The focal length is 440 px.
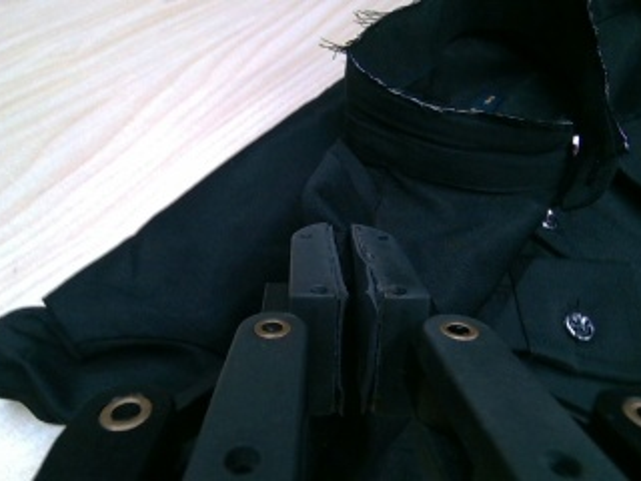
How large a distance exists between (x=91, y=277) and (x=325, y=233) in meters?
0.083

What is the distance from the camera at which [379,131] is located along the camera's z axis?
17.7 centimetres

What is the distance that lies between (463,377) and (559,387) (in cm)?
11.8

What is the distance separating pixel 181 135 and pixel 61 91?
7.0 centimetres

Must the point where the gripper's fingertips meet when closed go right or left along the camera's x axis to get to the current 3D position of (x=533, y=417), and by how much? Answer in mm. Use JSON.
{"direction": "right", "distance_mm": 22}

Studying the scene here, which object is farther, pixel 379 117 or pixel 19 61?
pixel 19 61

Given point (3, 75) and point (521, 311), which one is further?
point (3, 75)

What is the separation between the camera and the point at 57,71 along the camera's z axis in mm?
225

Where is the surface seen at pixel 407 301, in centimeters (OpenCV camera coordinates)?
(1.6, 1.1, 7.9)

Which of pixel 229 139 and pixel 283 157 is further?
pixel 229 139

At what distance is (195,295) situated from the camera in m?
0.137

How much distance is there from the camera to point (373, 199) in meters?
0.178

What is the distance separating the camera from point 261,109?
0.745ft

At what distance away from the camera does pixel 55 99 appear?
0.697 feet

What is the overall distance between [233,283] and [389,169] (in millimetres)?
81

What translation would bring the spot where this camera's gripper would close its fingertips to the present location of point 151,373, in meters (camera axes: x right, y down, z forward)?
(-0.053, 0.031, 0.009)

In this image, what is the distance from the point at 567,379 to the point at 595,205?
0.098 metres

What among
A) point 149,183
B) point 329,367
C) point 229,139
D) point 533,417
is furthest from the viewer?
point 229,139

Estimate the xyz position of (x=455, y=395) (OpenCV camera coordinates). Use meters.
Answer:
(0.019, 0.022, 0.061)

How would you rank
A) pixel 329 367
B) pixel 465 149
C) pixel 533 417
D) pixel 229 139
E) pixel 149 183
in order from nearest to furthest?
pixel 533 417, pixel 329 367, pixel 465 149, pixel 149 183, pixel 229 139

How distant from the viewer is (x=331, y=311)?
0.268 feet

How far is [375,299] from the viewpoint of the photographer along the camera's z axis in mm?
81

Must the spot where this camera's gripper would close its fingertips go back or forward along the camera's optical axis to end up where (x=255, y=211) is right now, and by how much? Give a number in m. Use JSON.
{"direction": "forward", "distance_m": 0.051}

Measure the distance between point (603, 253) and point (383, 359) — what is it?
0.539 ft

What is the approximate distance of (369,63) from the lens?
7.44 inches

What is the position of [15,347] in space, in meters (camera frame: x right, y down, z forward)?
(-0.090, 0.032, 0.124)

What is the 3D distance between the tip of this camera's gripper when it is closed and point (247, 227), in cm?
5.8
